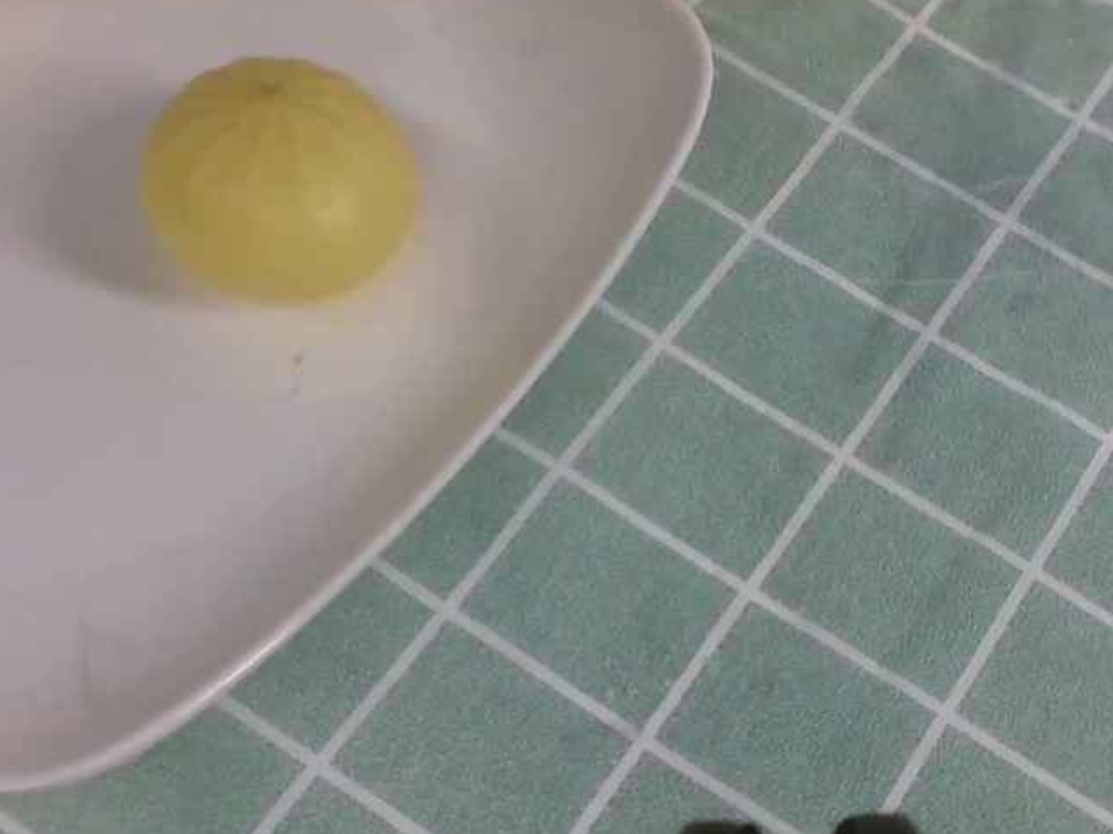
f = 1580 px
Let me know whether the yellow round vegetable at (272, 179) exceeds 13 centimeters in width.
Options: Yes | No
No
